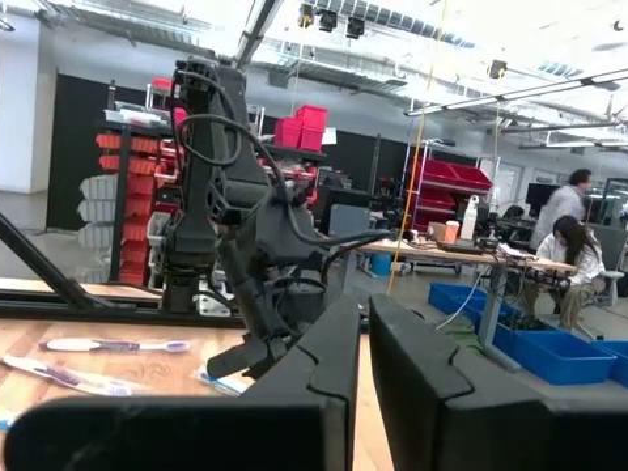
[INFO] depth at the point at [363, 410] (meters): 0.51
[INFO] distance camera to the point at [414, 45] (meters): 4.58
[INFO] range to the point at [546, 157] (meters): 5.21
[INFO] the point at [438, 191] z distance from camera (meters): 4.72
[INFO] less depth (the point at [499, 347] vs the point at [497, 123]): point at [499, 347]
